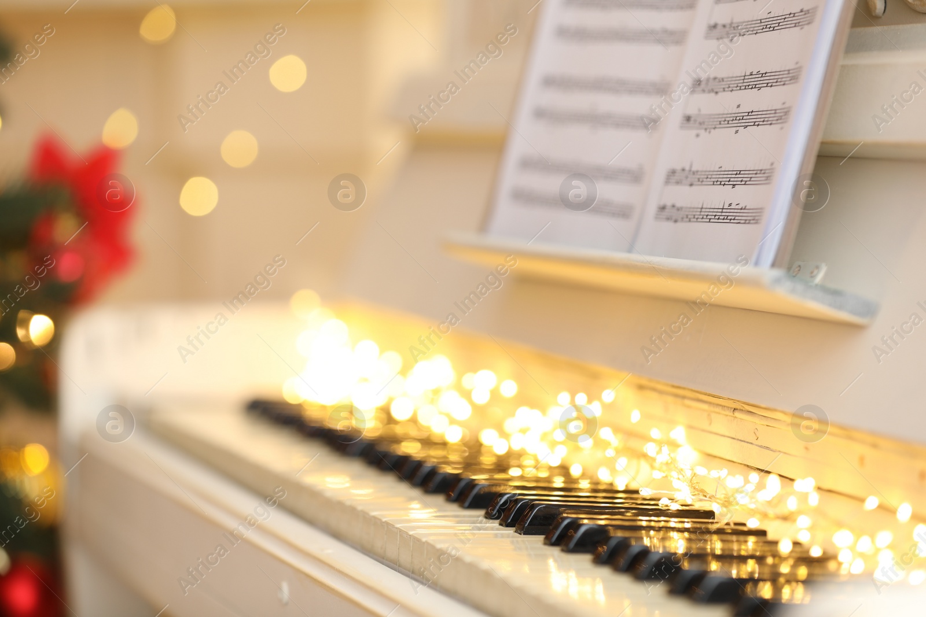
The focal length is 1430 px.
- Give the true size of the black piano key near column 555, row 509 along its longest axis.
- Estimated 8.5 cm.
